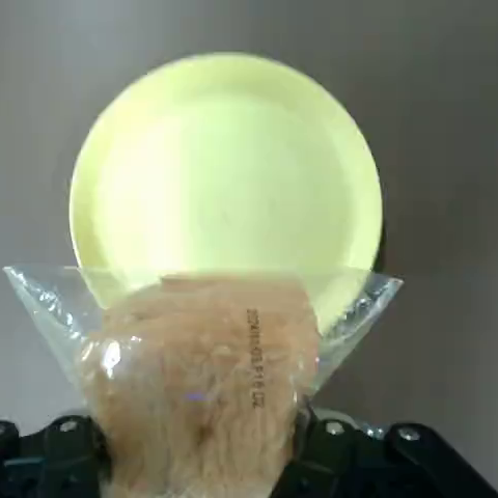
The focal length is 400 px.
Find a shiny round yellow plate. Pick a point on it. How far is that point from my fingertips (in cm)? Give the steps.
Where the fingertips would meet: at (210, 385), depth ~ 15.6 cm
Shiny round yellow plate: at (224, 163), depth ~ 25.2 cm
Forward = object depth - fingertip depth = 25.2 - 15.6 = 9.6 cm
Right of the fingertips ~ 0.4 cm
Down from the fingertips ~ -10.8 cm
Distance = sqrt(forward**2 + right**2 + down**2) = sqrt(9.6**2 + 0.4**2 + (-10.8)**2) = 14.5 cm
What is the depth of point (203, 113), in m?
0.250
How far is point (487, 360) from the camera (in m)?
0.256
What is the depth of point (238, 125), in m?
0.250
